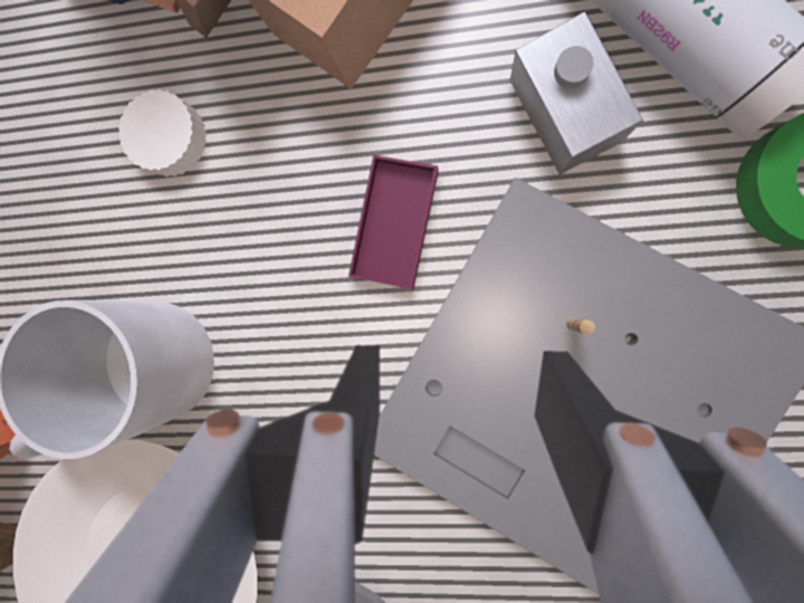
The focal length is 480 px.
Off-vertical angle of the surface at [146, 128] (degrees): 90 degrees
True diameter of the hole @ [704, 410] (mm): 7 millimeters
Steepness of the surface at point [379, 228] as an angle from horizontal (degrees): 0 degrees
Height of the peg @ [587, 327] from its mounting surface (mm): 31 millimeters
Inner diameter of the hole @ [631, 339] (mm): 7 millimeters
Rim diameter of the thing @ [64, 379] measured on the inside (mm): 69 millimeters
